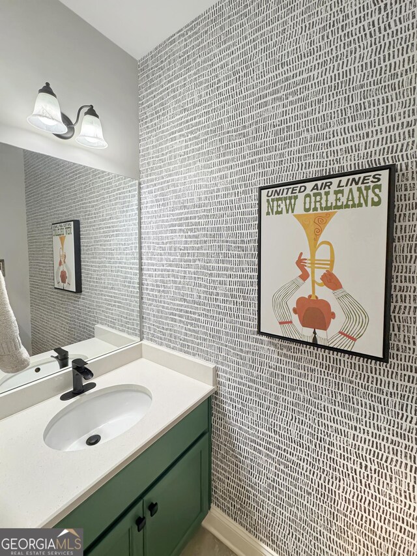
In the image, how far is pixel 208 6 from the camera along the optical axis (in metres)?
1.19

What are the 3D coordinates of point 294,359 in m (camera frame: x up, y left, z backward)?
(-0.34, -0.35, -1.05)

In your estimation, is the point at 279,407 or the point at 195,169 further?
the point at 195,169

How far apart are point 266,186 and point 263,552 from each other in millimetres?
1662

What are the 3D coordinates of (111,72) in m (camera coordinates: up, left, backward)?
(1.15, 0.55, -1.42)

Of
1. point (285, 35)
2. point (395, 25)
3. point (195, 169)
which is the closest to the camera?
point (395, 25)

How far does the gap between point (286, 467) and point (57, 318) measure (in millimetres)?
1244

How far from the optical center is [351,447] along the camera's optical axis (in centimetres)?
93

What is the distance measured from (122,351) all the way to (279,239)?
1106 mm

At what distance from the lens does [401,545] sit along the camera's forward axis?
2.82 ft

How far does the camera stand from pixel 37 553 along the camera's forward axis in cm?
68

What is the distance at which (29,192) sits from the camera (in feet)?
3.63

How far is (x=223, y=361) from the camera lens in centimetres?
128

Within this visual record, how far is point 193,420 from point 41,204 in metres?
1.21

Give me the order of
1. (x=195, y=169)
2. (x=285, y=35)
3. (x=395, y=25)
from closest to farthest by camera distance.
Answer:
(x=395, y=25)
(x=285, y=35)
(x=195, y=169)

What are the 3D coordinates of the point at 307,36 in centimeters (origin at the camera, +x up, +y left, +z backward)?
(91, -37, -95)

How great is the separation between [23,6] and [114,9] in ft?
1.29

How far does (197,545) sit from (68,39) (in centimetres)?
260

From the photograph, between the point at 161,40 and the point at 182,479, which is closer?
the point at 182,479

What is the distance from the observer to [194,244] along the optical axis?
4.38ft

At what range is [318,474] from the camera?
1.01 metres

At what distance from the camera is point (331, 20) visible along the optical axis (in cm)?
90

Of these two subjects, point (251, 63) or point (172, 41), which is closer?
point (251, 63)
